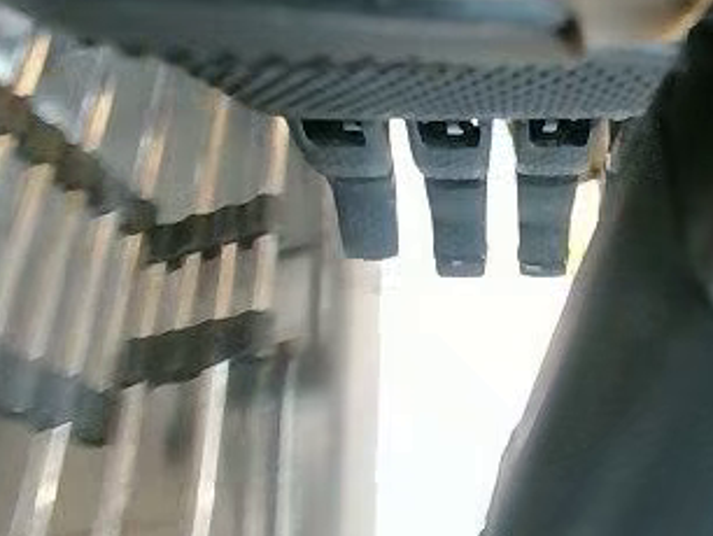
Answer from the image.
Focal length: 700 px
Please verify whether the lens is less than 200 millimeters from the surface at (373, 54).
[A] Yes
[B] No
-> [A]
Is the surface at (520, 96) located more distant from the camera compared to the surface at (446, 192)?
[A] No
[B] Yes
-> [A]
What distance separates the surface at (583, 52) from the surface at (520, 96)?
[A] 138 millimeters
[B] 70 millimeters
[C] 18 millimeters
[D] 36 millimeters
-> [C]
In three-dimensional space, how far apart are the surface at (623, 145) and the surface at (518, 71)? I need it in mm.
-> 15 millimeters
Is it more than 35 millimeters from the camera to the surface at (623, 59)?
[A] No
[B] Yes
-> [B]
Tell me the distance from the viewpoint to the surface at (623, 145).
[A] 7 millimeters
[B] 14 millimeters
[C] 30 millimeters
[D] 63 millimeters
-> [D]
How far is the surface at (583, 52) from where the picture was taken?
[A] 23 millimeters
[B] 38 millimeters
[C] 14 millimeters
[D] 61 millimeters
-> [D]
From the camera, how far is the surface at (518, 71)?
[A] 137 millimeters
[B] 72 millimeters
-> [B]
